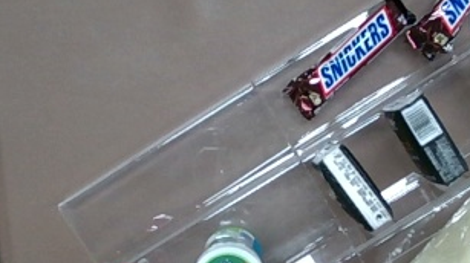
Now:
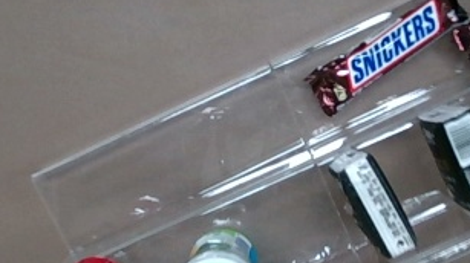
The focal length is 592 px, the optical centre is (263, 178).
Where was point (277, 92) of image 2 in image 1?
[261, 105]
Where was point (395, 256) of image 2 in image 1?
[376, 228]
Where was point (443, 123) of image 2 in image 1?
[400, 110]
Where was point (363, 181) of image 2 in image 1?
[339, 168]
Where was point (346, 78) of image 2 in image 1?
[318, 85]
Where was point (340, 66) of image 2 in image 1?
[312, 75]
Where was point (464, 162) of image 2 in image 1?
[423, 141]
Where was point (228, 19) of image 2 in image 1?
[211, 47]
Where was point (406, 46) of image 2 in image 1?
[366, 51]
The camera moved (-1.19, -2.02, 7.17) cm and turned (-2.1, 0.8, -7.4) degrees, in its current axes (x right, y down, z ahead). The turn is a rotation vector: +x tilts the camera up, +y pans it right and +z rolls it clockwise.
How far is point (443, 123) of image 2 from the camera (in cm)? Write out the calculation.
Same point in image 1: (400, 110)
Lens distortion: small
Corrected for the turn = (400, 110) rotated by (2.1, -0.8, 7.4) degrees = (401, 106)
Disparity in x = 401 − 443 = -42 px
Pixels from centre = 401 − 263 = 138 px
Depth = (focal length × move right − pixels from centre × move ahead) ÷ disparity = (592 × (-1.19) − 138 × 7.17) ÷ (-42) = (-704.48 − 989.46) ÷ (-42) = -1693.94 ÷ (-42) = 40.3 cm
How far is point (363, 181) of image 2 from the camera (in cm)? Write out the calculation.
Same point in image 1: (339, 168)
Lens distortion: small
Corrected for the turn = (339, 168) rotated by (2.1, -0.8, 7.4) degrees = (333, 156)
Disparity in x = 333 − 363 = -30 px
Pixels from centre = 333 − 263 = 70 px
Depth = (focal length × move right − pixels from centre × move ahead) ÷ disparity = (592 × (-1.19) − 70 × 7.17) ÷ (-30) = (-704.48 − 501.9) ÷ (-30) = -1206.38 ÷ (-30) = 40.2 cm
